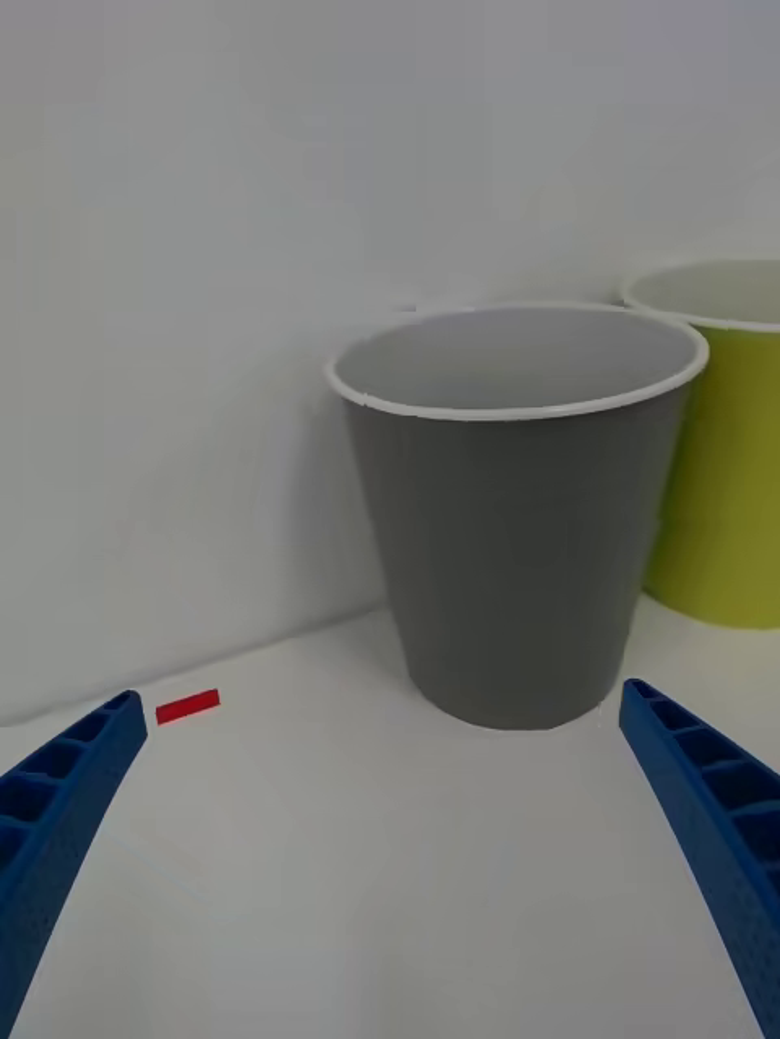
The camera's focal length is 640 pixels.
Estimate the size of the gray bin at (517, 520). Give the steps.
Real span ≈ 27.9 cm
Edges: (423, 695), (533, 306)
Span in pixels = √((533 - 423)² + (695 - 306)²) = 404 px
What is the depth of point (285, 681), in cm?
47.1
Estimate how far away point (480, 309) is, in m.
0.446
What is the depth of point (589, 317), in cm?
42.2
